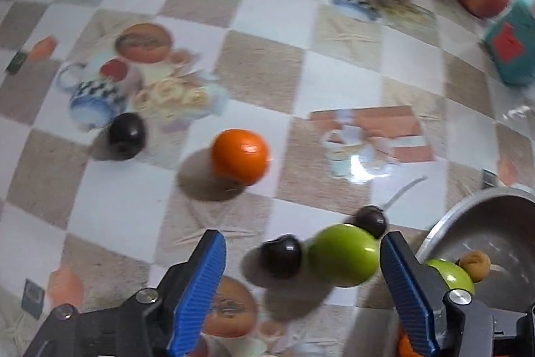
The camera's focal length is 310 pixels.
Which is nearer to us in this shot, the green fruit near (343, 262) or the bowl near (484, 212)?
The green fruit.
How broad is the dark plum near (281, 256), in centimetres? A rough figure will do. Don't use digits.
Three centimetres.
